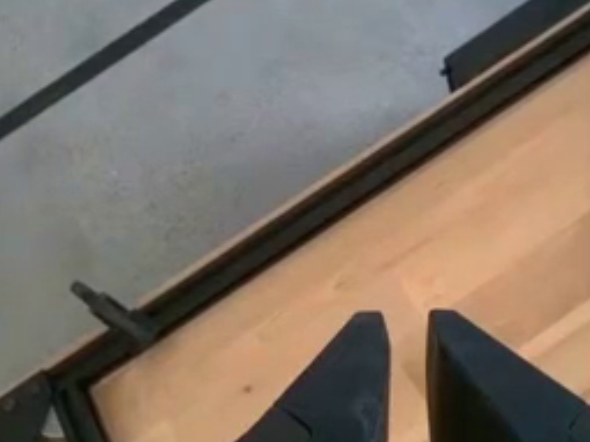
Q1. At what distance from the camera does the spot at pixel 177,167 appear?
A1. 1.7m

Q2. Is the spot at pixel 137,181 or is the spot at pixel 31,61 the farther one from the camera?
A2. the spot at pixel 31,61

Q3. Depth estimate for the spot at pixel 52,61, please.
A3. 2.0m

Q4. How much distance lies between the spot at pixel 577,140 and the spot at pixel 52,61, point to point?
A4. 1.8m

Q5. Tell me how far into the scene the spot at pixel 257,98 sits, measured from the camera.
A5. 1.8m

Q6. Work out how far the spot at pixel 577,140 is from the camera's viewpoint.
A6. 0.5m

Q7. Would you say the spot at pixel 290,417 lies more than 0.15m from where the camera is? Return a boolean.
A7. false

